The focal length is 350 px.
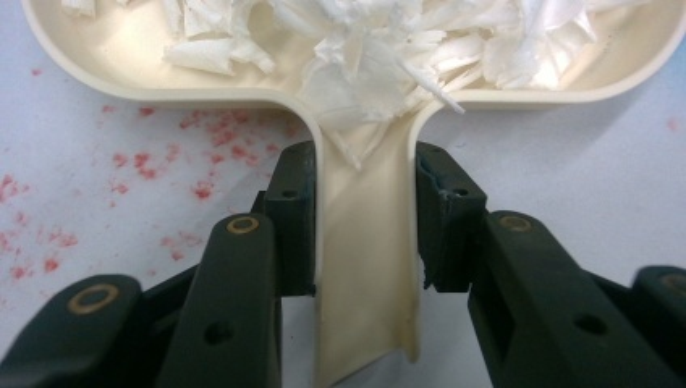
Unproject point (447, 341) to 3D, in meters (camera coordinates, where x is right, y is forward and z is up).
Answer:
(0.033, 0.108, -0.046)

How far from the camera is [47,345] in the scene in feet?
0.147

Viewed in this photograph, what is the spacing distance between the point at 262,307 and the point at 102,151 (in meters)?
0.089

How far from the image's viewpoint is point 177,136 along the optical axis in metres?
0.107

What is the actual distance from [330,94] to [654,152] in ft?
0.341

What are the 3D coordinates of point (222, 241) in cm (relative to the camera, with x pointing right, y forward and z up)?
(-2.1, 6.3, -0.9)

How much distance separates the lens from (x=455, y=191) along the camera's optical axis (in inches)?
2.84

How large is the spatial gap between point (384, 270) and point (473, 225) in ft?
0.098

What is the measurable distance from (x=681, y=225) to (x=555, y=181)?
0.043 m

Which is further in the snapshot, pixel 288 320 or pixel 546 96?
pixel 288 320

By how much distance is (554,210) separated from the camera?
109mm

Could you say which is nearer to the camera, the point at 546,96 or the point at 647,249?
the point at 546,96

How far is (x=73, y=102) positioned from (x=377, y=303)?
10.9 centimetres

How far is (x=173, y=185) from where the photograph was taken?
0.107m

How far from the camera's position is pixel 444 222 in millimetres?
71

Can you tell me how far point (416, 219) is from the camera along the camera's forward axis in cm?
8.7

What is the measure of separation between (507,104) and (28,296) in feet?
0.497

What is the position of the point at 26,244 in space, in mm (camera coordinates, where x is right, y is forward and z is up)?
(-97, 107, -16)

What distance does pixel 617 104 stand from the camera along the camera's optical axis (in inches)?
4.29

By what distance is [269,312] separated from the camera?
5.1 centimetres
